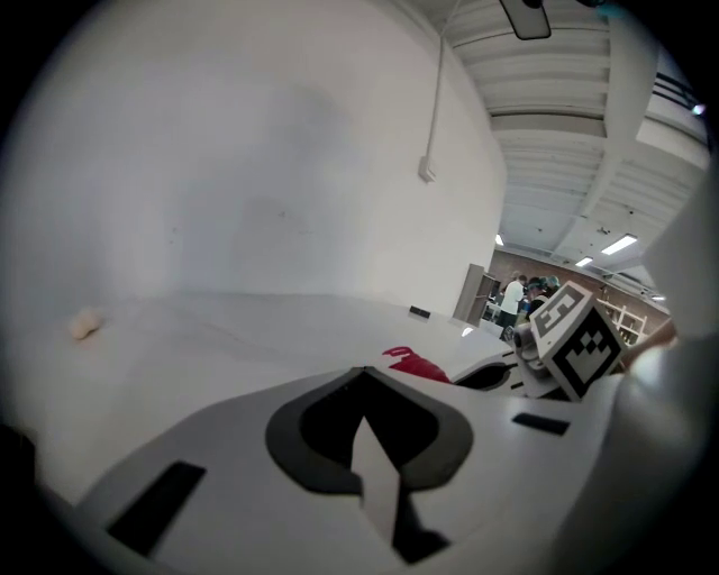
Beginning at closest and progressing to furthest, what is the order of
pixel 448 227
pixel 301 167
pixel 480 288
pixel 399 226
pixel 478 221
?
pixel 301 167
pixel 399 226
pixel 448 227
pixel 478 221
pixel 480 288

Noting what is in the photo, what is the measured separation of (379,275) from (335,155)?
1.409ft

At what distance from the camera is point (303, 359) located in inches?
9.22

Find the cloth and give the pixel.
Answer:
[418,363]

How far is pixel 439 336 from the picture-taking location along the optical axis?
0.427m

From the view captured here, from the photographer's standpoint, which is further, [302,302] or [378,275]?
[378,275]

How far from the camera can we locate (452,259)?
102.3cm

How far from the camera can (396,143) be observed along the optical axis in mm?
483

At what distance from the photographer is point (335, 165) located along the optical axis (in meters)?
0.404

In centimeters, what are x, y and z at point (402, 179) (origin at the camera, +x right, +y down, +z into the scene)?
(16.0, -40.8, 55.6)

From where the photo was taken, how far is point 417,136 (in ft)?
1.717

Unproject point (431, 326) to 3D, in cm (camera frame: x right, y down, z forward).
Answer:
(22.0, 11.5, 48.5)

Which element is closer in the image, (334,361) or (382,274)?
(334,361)

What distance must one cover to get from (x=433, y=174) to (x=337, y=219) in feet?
1.540

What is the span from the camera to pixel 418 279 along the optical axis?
0.831m

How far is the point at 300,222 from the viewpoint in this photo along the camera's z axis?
0.409 metres

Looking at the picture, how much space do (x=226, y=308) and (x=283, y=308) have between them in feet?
0.405

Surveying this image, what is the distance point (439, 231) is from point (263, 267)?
83.0cm
